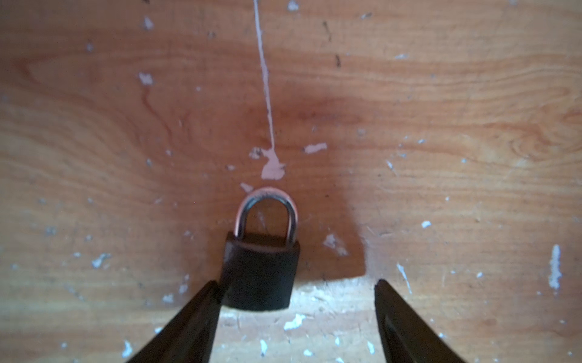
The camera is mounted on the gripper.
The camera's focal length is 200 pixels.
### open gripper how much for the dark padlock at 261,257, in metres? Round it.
0.03 metres

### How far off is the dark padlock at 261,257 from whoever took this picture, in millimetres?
86 millimetres

